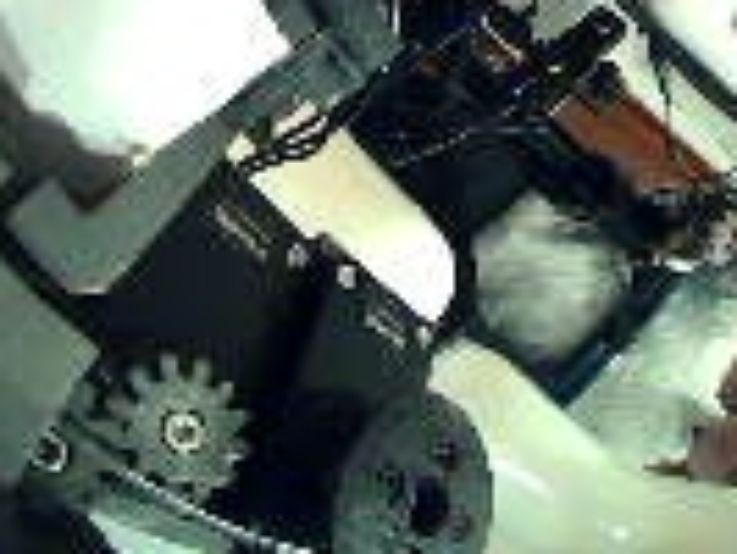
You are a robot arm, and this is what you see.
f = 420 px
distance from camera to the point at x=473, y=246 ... 76 centimetres
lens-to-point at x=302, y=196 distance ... 21 centimetres
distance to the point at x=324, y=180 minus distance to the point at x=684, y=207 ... -42 centimetres
